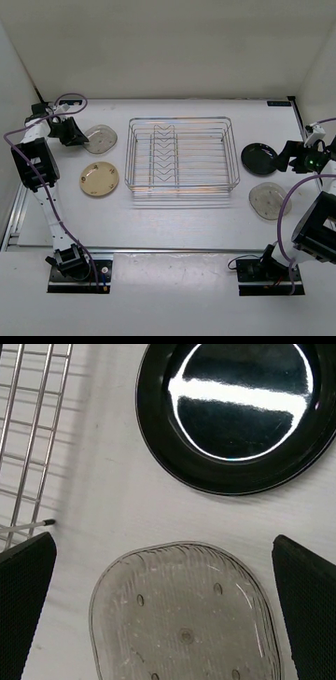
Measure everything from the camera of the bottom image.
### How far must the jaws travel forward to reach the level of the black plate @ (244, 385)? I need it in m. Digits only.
0.145

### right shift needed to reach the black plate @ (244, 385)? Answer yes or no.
yes

